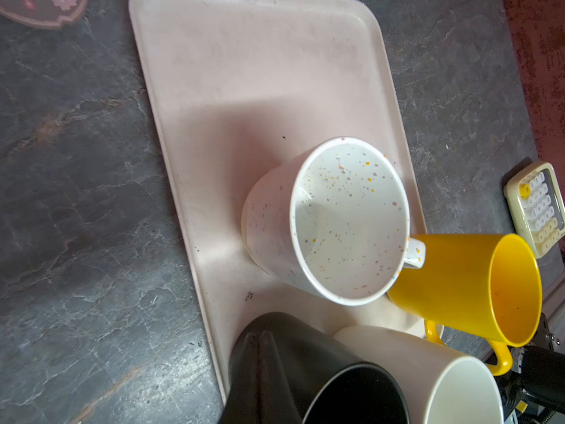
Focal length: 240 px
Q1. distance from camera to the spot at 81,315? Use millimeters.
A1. The depth is 149 mm.

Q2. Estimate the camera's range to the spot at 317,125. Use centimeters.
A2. It's 25.3 cm away.

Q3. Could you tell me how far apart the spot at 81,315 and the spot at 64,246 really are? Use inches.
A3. That's roughly 1.8 in.

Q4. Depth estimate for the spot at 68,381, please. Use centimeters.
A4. Depth: 14.3 cm.

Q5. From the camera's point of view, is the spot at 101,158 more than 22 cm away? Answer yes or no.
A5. No.

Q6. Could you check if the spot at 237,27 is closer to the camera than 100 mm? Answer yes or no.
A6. No.

